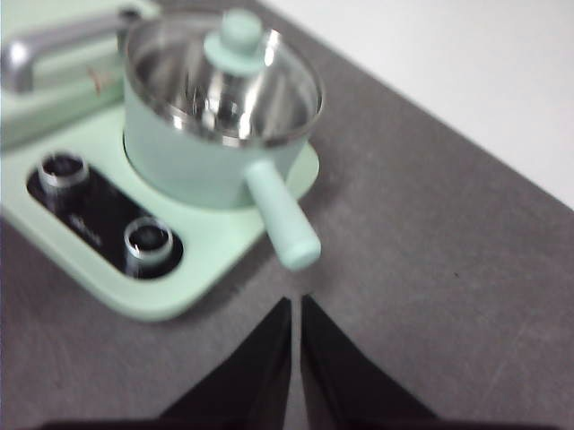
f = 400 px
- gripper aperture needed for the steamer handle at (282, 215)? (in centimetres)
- roughly 2.8 centimetres
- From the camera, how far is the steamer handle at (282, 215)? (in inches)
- roughly 11.3 inches
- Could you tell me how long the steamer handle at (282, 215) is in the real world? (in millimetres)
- roughly 88 millimetres
